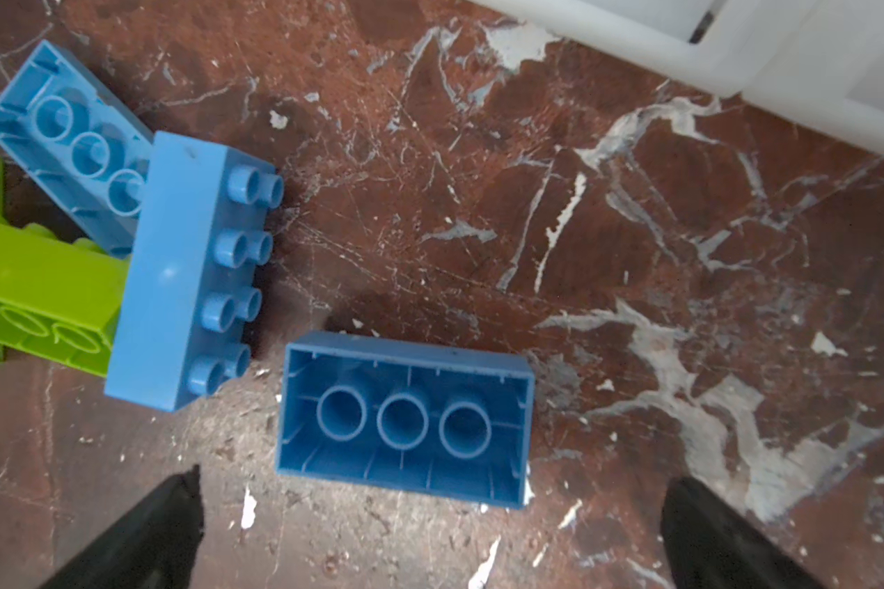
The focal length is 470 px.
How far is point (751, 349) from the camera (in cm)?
13.5
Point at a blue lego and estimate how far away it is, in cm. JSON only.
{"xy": [403, 415], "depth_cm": 12.7}
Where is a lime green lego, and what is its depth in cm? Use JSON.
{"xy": [27, 291], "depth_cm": 11.8}
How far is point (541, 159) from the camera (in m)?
0.141
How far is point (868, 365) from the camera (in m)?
0.132
